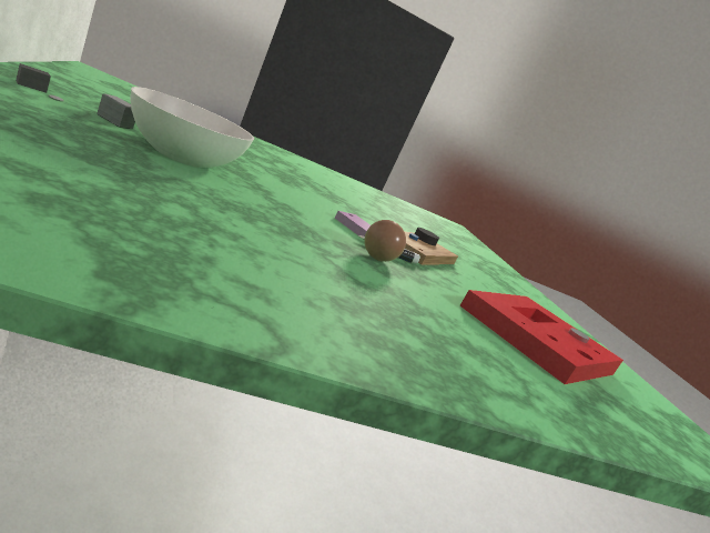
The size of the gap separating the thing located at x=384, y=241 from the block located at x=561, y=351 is 10.2 centimeters.
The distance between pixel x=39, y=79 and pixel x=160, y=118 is 23.3 centimeters.
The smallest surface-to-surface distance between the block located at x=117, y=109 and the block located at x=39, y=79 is 7.3 centimeters.
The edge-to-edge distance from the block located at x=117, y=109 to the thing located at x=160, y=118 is 1.5 centimeters.
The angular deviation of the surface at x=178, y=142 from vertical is 33°.
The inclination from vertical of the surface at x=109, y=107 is 0°.
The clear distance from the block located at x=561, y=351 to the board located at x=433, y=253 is 12.1 centimeters.
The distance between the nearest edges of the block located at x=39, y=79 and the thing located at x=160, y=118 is 13.3 centimeters.
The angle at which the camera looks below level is 17°.
